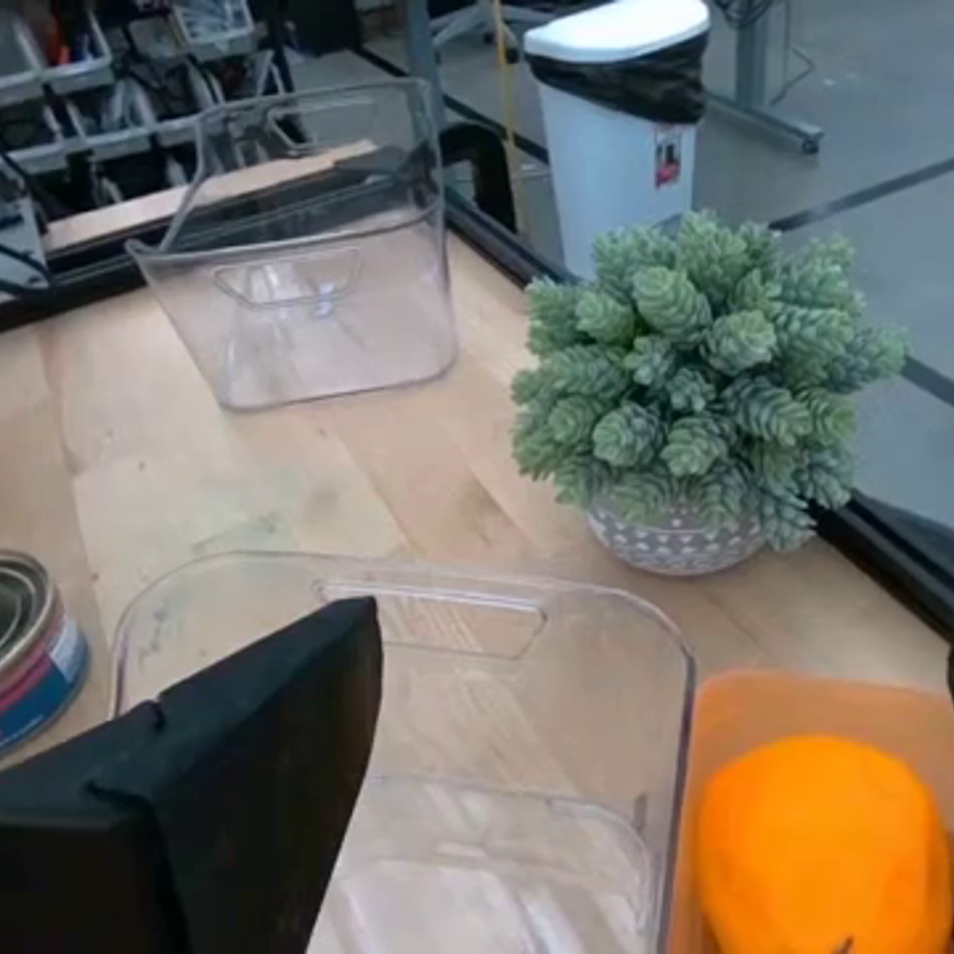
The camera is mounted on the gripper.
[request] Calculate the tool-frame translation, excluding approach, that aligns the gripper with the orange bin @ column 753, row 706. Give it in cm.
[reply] right: 4.4 cm, down: 10.5 cm
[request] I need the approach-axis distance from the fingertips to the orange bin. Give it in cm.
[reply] 13.4 cm
